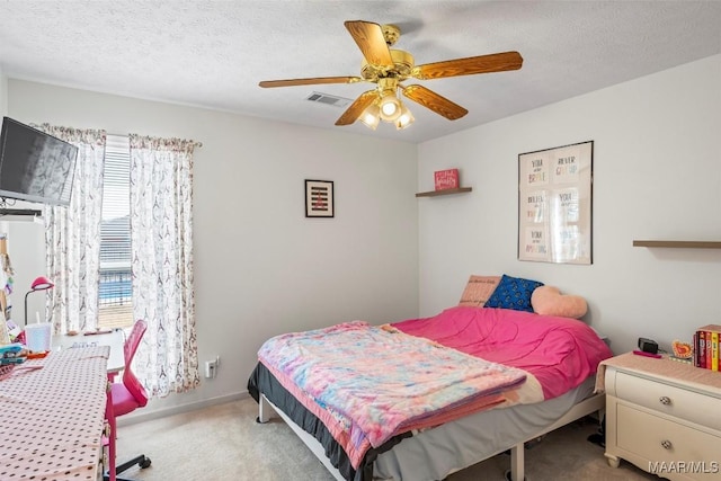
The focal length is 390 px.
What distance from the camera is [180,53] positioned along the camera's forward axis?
2.37 metres

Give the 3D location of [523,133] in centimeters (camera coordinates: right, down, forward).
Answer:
(149, -98, 359)

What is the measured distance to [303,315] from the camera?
3920 millimetres

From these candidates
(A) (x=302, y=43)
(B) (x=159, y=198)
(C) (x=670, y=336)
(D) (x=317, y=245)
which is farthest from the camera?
(D) (x=317, y=245)

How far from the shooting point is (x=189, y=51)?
2.34 metres

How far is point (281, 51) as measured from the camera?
2.35 meters

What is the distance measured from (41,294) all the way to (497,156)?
13.0 feet

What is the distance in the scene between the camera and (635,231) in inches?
112

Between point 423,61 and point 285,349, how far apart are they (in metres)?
2.19

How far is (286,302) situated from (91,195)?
5.99ft

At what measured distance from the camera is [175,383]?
3217 mm

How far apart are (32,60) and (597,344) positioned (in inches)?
165

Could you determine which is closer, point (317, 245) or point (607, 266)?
point (607, 266)

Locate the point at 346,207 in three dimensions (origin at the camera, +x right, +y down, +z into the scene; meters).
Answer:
(-0.15, -0.35, 4.21)

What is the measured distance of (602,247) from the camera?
3.05m

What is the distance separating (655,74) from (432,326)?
2.52m

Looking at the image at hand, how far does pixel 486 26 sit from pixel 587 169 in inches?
64.1

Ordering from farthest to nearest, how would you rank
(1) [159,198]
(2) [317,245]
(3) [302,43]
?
(2) [317,245], (1) [159,198], (3) [302,43]

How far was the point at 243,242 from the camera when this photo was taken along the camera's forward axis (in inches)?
142

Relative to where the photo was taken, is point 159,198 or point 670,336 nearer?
point 670,336

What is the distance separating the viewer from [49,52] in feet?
7.70

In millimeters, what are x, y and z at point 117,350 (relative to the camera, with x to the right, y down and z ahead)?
(-1394, 634, 2252)

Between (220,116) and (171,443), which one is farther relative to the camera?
(220,116)
